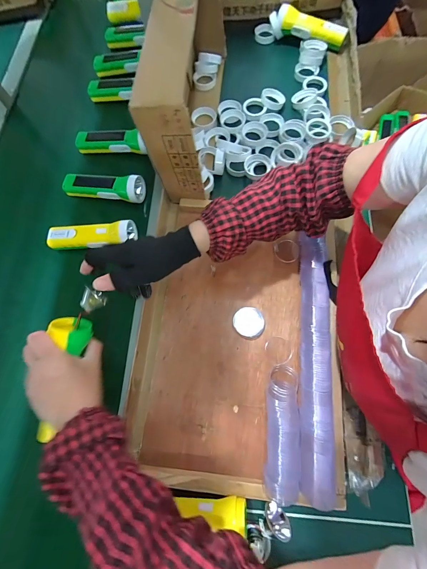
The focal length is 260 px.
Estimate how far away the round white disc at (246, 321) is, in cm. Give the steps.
Endpoints: (232, 323), (265, 323)
True size: about 5.7 cm
Size in the image = 265 - 232 = 33 px
Depth = focal length * true size / size in the image = 260 * 5.7 / 33 = 44.9 cm
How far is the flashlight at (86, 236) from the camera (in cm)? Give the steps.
Endpoints: (46, 240), (137, 231)
True size: about 18.2 cm
Size in the image = sqrt((137 - 46)^2 + (240 - 231)^2) = 91 px
Depth = focal length * true size / size in the image = 260 * 18.2 / 91 = 52.0 cm
